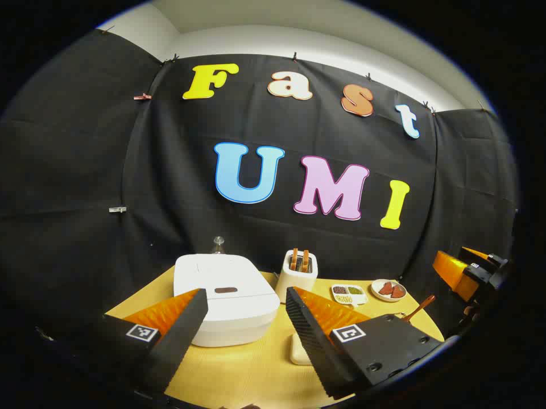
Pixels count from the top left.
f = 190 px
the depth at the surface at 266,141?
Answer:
About 81.2 centimeters from the camera.
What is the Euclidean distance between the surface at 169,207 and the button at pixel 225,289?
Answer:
Best guess: 64.6 centimeters.
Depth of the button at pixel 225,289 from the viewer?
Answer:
Maybe 34.7 centimeters.
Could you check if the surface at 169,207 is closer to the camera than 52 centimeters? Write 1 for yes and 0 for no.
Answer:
0
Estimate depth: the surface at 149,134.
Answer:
About 74.9 centimeters.
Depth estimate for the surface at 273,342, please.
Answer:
The depth is 36.2 centimeters.
